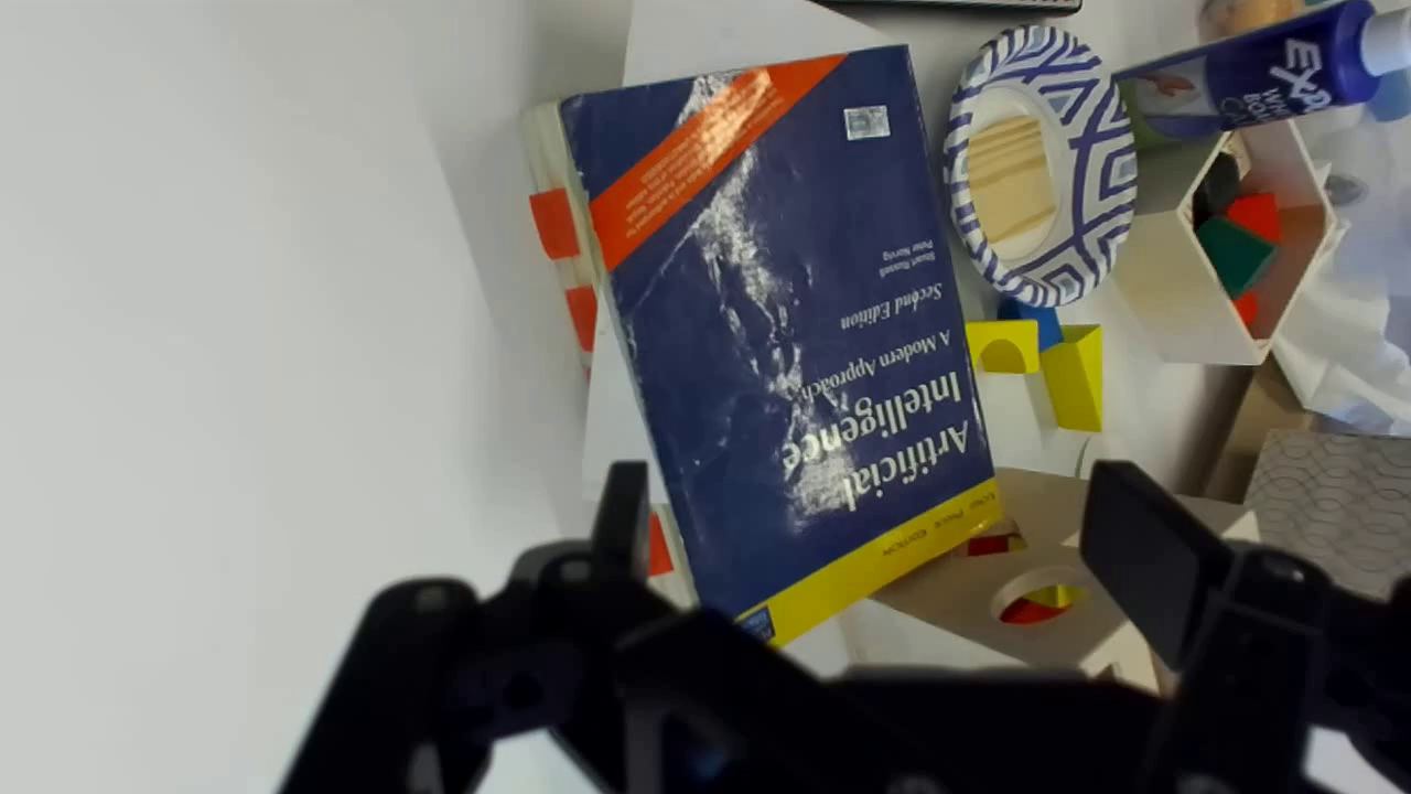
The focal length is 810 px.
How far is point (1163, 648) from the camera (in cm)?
13.2
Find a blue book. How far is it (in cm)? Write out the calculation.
Location: (752, 183)
Edge pixels: (727, 72), (842, 607)
Span in the image = √((842 - 727)² + (607 - 72)²) = 547 px
True span ≈ 24.4 cm
Depth = focal length × true span / span in the image = 810 × 24.4 / 547 = 36.1 cm
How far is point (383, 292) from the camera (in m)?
0.319
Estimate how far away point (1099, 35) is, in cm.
51.8
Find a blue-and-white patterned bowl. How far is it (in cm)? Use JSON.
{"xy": [1036, 62], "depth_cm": 45.1}
